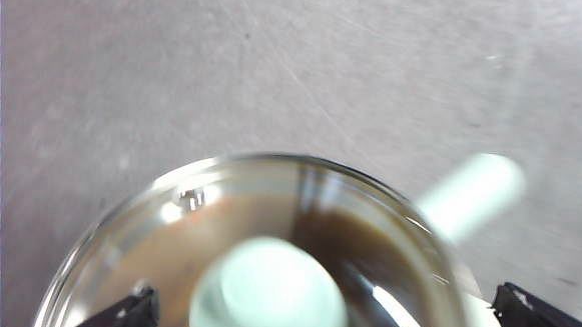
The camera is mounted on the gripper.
What's the remaining forward stroke to the lid at (381,290)? No need to be exact. Reply in plain English.
Approximately 62 mm.
is the lid at (381,290) left of the jaws
True or false?
false
